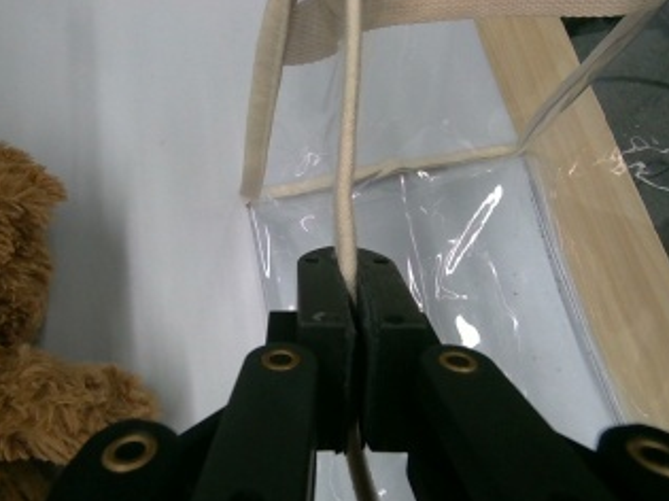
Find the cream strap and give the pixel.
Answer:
(347, 156)

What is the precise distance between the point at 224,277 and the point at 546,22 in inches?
13.21

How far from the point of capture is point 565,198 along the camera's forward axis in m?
0.343

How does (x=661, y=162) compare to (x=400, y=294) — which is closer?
(x=400, y=294)

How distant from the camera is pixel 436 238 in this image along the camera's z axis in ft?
1.033

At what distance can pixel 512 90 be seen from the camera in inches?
14.28

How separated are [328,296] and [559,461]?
0.047 m

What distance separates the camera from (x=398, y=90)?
348 mm

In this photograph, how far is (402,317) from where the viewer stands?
3.12 inches

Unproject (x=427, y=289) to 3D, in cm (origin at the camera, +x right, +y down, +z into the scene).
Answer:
(5.9, 2.5, 30.3)

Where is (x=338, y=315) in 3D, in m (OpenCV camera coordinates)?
(0.001, 0.011, 0.081)

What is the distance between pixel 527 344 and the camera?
300 millimetres

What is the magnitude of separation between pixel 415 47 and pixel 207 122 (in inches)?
6.74

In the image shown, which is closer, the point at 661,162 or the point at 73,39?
the point at 73,39

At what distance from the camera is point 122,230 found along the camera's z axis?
290 millimetres

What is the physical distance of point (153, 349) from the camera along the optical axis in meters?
0.271

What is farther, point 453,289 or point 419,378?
point 453,289

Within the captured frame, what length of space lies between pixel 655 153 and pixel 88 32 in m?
1.269
